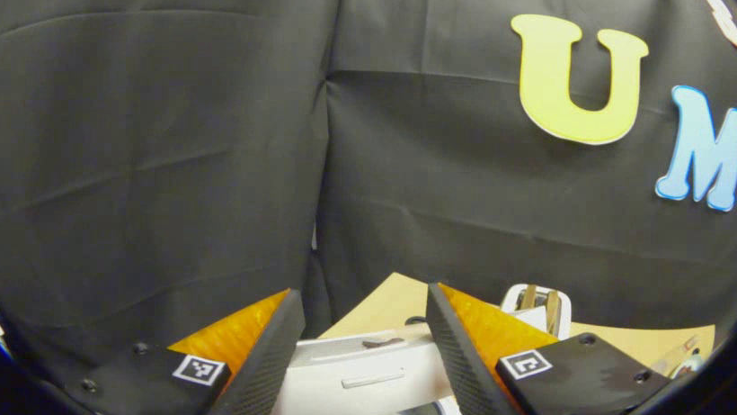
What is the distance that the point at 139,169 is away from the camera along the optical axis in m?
0.42

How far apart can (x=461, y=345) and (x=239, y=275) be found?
0.72 m

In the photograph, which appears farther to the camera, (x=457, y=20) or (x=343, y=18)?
(x=343, y=18)

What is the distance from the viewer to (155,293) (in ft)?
1.72

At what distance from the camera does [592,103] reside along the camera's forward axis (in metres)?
0.40

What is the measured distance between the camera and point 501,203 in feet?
1.90

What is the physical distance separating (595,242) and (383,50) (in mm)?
711

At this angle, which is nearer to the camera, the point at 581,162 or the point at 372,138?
the point at 581,162

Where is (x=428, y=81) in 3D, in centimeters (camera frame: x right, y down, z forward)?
(13.7, -31.3, 57.0)

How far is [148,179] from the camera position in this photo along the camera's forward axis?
448 millimetres

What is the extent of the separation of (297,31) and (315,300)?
0.94 m

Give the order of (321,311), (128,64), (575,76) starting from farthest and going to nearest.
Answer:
(321,311) > (575,76) > (128,64)

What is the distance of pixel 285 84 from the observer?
0.59 meters

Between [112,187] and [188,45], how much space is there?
0.35m

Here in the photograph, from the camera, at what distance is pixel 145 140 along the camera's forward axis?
1.357 ft

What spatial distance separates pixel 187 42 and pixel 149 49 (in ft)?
0.27

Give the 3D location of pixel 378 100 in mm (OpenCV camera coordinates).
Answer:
(27, -292, 648)

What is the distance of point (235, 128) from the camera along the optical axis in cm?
54.8

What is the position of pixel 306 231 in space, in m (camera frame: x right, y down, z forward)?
(-0.175, 0.082, 0.807)

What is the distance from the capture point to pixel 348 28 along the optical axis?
614 mm

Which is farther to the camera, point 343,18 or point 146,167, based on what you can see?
point 343,18

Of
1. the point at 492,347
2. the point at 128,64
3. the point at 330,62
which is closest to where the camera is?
the point at 492,347

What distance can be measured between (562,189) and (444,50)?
42.3 cm
